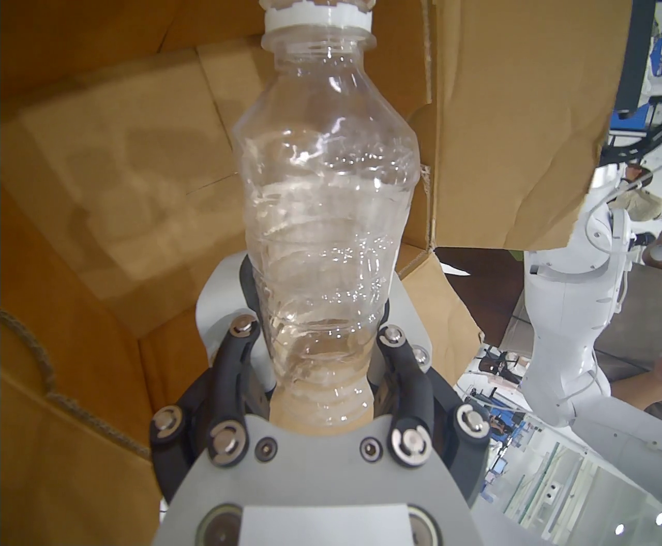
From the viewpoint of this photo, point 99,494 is 98 mm away.
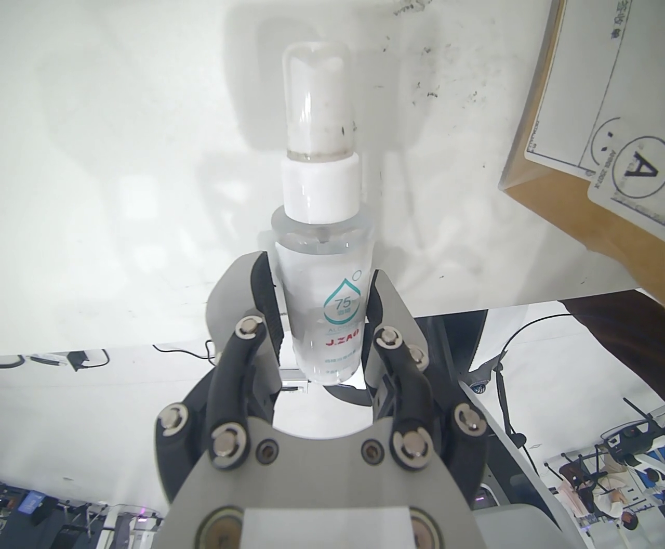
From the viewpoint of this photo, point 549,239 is 130 mm away.
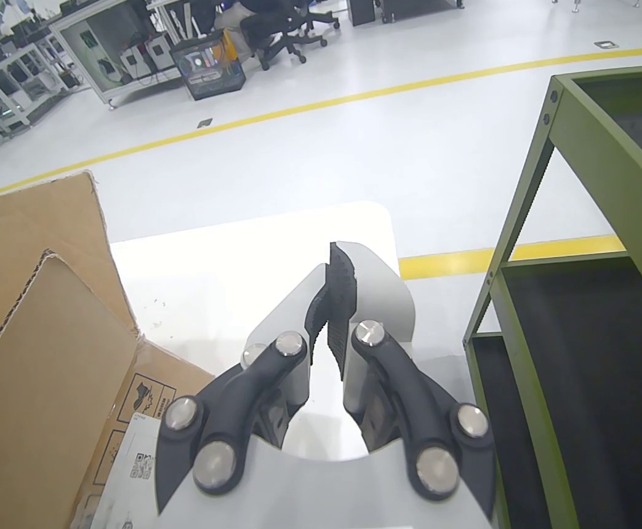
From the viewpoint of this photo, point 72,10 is 2639 mm away.
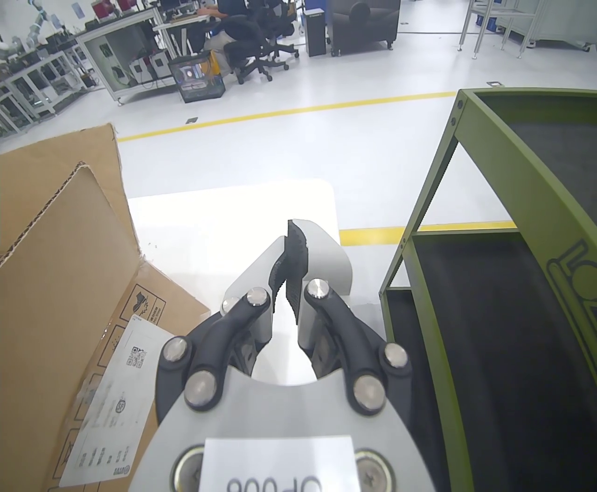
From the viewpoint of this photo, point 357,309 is 901 mm away.
